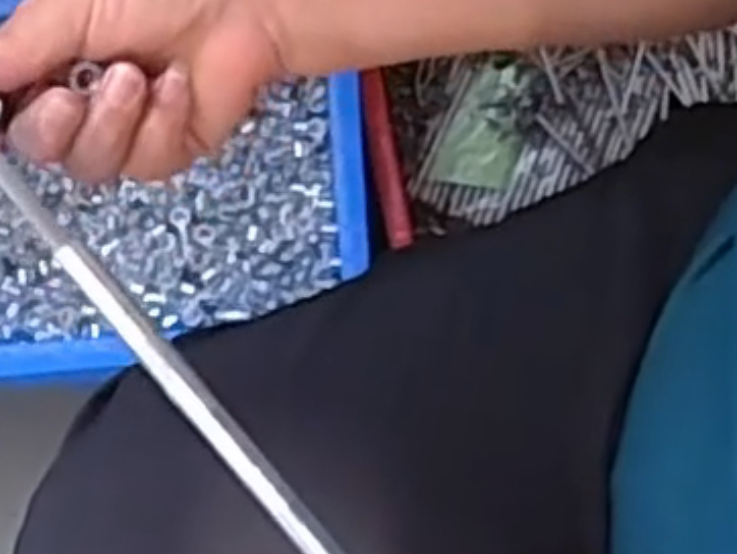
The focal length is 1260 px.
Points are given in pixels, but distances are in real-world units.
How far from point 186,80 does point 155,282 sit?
0.317 meters

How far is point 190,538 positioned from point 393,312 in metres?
0.121

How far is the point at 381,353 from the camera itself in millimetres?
530

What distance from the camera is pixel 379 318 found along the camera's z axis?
1.747ft

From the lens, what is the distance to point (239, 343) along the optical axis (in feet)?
1.787

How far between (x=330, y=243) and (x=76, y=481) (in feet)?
0.862

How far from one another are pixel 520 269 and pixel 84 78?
0.633 ft

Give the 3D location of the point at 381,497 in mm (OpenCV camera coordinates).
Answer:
(6, 89, 523)

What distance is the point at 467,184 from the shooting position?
32.00 inches

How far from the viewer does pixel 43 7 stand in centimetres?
42.9

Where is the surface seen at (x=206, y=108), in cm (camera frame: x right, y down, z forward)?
(-5.9, -6.2, 46.1)

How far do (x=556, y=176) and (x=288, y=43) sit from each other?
38.7 cm

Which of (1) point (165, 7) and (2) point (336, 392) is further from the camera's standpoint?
(2) point (336, 392)

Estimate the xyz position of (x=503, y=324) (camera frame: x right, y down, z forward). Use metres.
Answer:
(0.056, 0.020, 0.524)

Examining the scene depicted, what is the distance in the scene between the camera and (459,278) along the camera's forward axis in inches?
20.92

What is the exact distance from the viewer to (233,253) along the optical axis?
751 millimetres

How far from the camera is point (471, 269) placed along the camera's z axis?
53.1cm

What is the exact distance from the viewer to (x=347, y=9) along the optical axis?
445 millimetres

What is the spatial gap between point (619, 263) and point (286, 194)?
0.289 meters

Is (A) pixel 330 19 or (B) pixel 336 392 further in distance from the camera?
(B) pixel 336 392
